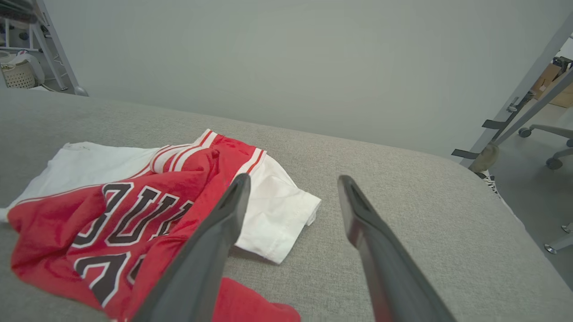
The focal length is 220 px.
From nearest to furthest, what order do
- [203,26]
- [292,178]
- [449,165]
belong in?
[292,178] → [449,165] → [203,26]

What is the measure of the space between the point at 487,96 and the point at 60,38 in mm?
1052

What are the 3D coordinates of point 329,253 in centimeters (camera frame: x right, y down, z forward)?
(4.2, 8.7, 20.5)

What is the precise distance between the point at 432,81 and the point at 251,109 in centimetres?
42.2

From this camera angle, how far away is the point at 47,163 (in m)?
0.239

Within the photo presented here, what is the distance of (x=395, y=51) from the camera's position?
0.442 metres

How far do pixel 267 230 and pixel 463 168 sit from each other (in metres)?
0.394

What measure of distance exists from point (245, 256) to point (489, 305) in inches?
9.01

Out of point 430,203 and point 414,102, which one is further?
point 414,102

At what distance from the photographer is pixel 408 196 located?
289mm

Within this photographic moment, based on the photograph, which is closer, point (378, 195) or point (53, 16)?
point (378, 195)

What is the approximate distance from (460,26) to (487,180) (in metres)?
0.497

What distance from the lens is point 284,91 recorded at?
1.732 ft

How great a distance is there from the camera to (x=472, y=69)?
43.8cm

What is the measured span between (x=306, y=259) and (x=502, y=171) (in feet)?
5.766

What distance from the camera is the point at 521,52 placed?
0.406 meters

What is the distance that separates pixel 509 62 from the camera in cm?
42.0

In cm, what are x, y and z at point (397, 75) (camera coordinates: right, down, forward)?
(24.4, -18.3, 47.0)

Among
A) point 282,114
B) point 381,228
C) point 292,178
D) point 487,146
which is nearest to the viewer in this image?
point 381,228

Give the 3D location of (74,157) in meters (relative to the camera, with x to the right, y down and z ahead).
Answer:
(-0.233, -0.003, 0.237)

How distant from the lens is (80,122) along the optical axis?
30.9 cm

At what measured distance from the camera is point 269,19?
44.2 cm

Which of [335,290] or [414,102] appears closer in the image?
[335,290]
